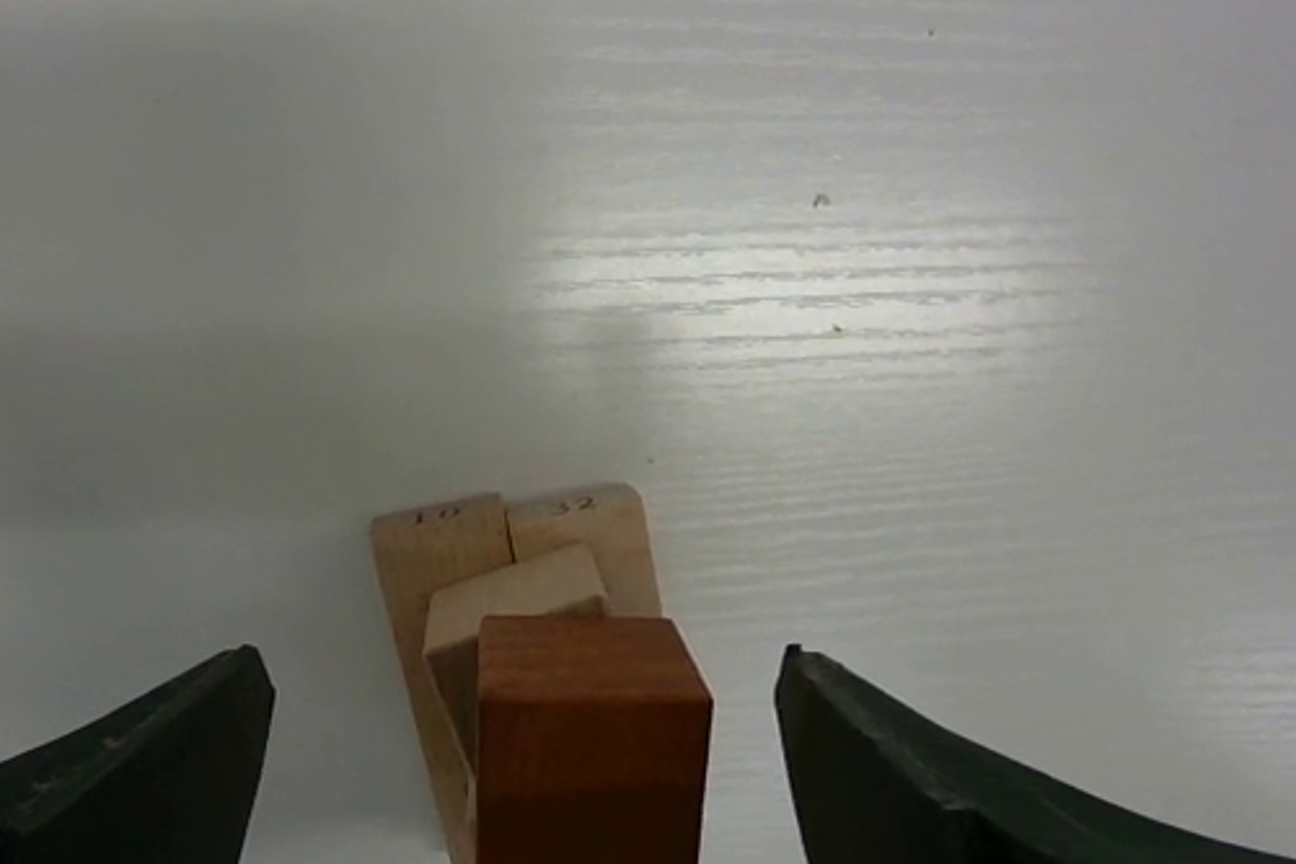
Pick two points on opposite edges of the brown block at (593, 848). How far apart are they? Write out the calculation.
Physical size ~ 2.9 cm
Edge pixels: (478, 846), (698, 851)
Size in pixels = sqrt((698 - 478)**2 + (851 - 846)**2) = 220 px
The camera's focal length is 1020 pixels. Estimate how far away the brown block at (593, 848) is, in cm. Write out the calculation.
Depth = focal length * physical size / size in pixels = 1020 * 2.9 / 220 = 13.4 cm
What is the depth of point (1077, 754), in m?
0.219
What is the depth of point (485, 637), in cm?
14.5
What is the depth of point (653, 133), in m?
0.177
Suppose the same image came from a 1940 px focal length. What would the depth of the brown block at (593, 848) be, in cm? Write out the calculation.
Depth = focal length * physical size / size in pixels = 1940 * 2.9 / 220 = 25.6 cm
